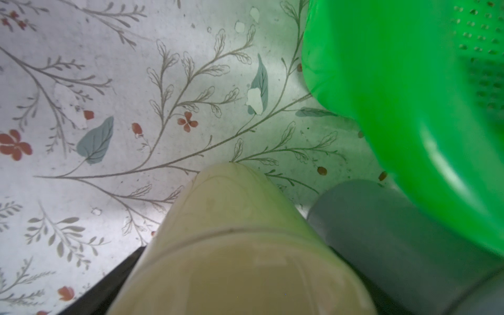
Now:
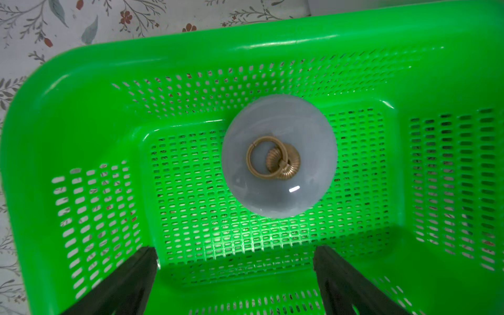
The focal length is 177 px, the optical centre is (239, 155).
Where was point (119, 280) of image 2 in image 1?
on the gripper
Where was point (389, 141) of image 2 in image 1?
out of view
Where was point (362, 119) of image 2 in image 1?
out of view
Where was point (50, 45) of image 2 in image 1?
out of view
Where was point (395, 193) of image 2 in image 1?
out of view
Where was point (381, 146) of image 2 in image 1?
out of view
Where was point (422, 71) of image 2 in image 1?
out of view
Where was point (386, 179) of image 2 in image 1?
out of view
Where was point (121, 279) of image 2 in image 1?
on the gripper
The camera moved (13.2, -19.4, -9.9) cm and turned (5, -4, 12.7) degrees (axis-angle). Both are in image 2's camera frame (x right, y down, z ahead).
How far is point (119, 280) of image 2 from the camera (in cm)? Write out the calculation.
Same point in image 1: it moves with the camera, so can't triangulate
Depth by eye ≈ 7.0 cm
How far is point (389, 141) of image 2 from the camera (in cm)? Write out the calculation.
Same point in image 1: out of view, so can't triangulate
Depth by eye ≈ 20.6 cm
